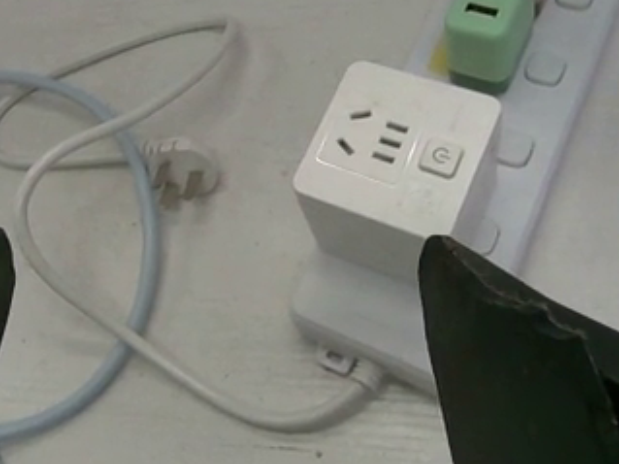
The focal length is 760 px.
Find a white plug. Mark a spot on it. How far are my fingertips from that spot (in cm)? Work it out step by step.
Where the fingertips would meet: pixel (212, 253), depth ≈ 14.9 cm
White plug: pixel (396, 167), depth ≈ 26.3 cm
Ahead = object depth − fingertip depth = 26.3 − 14.9 = 11.4 cm
Right of the fingertips ≈ 5.9 cm
Down from the fingertips ≈ -1.7 cm
Total distance = √(ahead² + right² + down²) = √(11.4² + 5.9² + (-1.7)²) = 12.9 cm
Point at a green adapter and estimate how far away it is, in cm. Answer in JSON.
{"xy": [488, 26], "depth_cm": 29.6}
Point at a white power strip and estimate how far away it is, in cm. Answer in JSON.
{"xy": [354, 311], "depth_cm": 30.4}
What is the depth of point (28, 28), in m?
0.46
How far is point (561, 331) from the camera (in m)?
0.10
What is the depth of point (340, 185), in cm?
26.5
